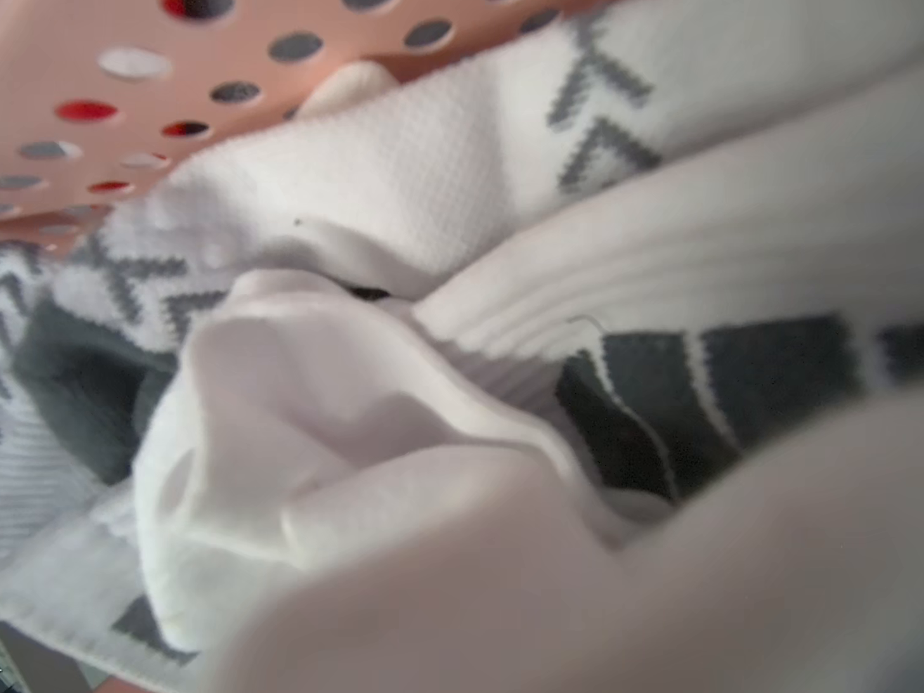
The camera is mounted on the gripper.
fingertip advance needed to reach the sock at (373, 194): 1 centimeter
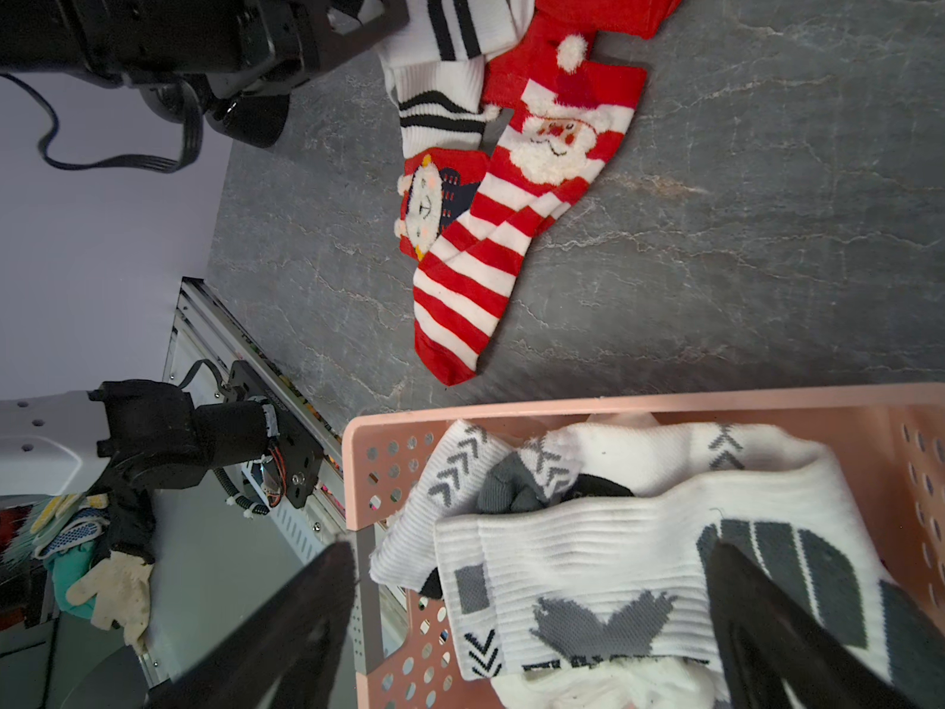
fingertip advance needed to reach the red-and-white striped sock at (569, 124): 22 centimeters
